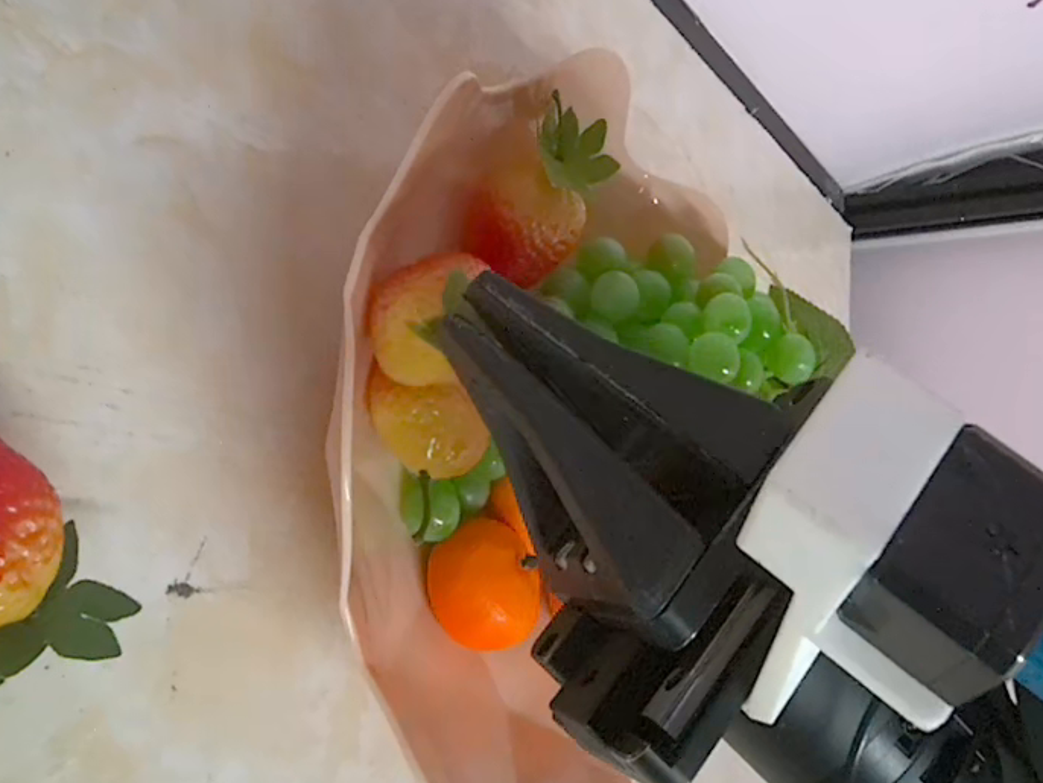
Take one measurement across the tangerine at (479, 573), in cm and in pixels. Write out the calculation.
Real size ≈ 4.2 cm
Edges: (463, 524), (504, 651)
Size in the image = √((504 - 463)² + (651 - 524)²) = 133 px
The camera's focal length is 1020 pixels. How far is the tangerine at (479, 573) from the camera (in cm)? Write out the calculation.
Distance from the camera = focal length · real size / size in the image = 1020 · 4.2 / 133 = 32.2 cm
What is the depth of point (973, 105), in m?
0.755
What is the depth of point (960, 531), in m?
0.154
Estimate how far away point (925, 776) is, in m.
0.242
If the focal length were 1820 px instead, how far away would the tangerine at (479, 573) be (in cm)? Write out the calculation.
Distance from the camera = focal length · real size / size in the image = 1820 · 4.2 / 133 = 57.5 cm
